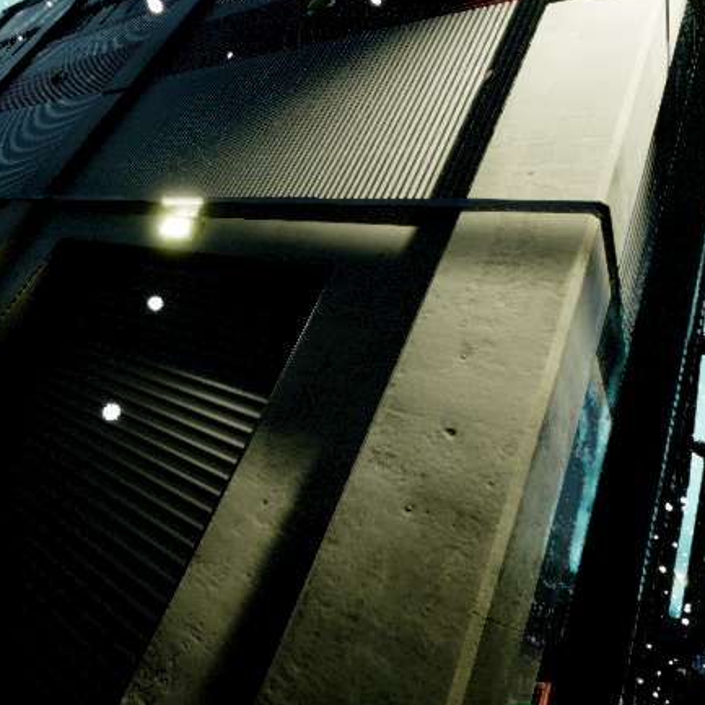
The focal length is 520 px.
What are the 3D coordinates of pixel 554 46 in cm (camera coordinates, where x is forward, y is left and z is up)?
(423, -172, 262)

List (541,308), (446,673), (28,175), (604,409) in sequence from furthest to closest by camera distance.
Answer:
(28,175) → (604,409) → (541,308) → (446,673)

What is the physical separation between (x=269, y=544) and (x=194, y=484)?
1.25 meters

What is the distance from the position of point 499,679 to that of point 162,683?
6.64 feet

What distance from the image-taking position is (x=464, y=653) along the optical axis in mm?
2569

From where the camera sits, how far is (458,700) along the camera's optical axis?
2.52 m

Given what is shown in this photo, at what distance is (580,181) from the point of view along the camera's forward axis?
3.47 meters

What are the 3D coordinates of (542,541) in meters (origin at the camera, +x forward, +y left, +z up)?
(3.37, -1.18, -1.15)

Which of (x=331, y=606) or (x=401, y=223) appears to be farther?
(x=401, y=223)

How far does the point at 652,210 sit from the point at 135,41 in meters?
10.5

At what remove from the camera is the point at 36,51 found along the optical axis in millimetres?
14037

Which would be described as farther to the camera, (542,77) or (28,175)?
(28,175)

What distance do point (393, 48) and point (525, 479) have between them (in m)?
5.15

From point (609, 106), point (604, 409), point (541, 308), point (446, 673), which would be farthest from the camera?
point (604, 409)

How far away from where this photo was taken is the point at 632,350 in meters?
2.05

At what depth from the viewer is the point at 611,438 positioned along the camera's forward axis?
195 cm

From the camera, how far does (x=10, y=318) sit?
6942 millimetres

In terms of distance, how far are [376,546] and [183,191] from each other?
200 inches

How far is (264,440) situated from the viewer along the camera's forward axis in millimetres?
3932

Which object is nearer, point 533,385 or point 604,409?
point 533,385

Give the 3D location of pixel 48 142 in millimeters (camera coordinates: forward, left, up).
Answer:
(9676, 5890, 4079)

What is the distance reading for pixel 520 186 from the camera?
369cm

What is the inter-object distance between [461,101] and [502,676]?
449 centimetres
